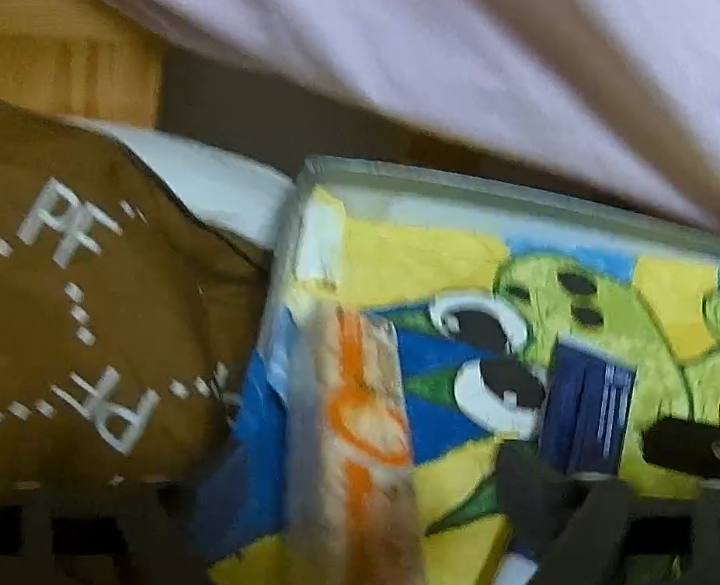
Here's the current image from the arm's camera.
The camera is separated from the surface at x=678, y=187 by 32.0 centimetres.
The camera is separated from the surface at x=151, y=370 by 19.7 centimetres.
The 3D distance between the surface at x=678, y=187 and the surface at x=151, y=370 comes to 31.7 centimetres.
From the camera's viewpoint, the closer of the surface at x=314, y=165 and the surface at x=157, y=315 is the surface at x=157, y=315.
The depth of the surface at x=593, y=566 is 6.7 centimetres.
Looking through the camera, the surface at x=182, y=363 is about 20.5 centimetres away.
